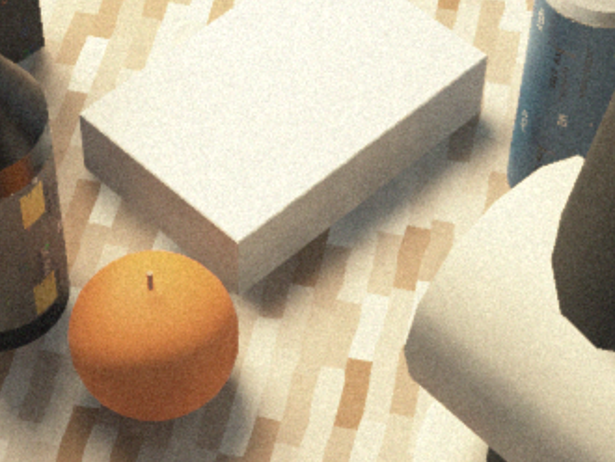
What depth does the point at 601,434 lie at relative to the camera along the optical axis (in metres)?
0.660

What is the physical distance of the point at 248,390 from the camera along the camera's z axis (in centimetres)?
83.5

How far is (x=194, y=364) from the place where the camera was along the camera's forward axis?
0.782 meters

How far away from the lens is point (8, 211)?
77.5cm

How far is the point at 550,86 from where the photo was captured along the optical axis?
2.733ft

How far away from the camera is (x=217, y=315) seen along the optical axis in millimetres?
790

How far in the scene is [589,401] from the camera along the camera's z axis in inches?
26.07

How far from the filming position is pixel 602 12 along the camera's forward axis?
2.608 ft
